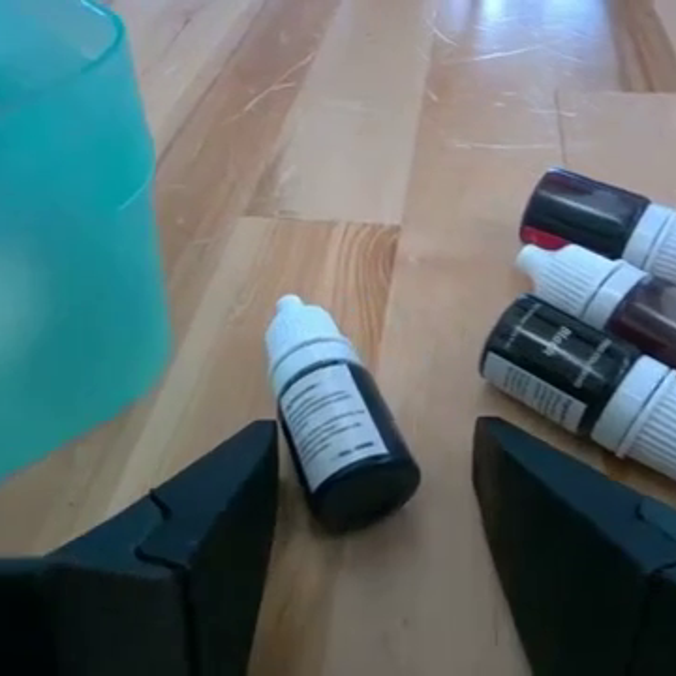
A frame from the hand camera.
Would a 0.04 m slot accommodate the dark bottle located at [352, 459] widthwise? Yes
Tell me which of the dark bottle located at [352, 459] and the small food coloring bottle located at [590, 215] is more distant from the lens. The small food coloring bottle
